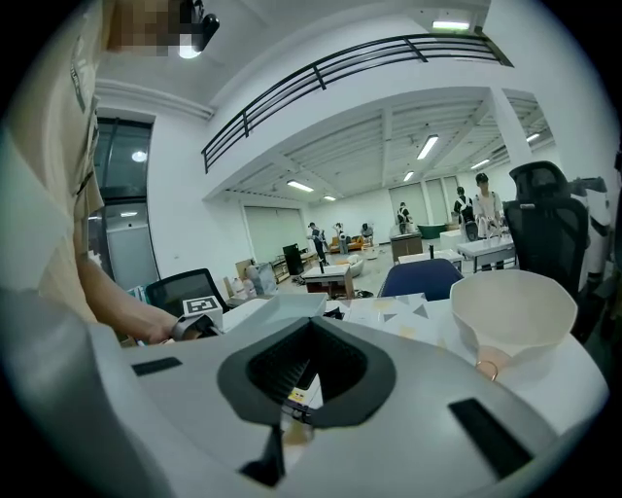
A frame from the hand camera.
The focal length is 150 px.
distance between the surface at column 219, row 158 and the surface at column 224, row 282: 2.8 m
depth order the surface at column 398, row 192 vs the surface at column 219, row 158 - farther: The surface at column 398, row 192
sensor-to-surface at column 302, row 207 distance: 6.4 m
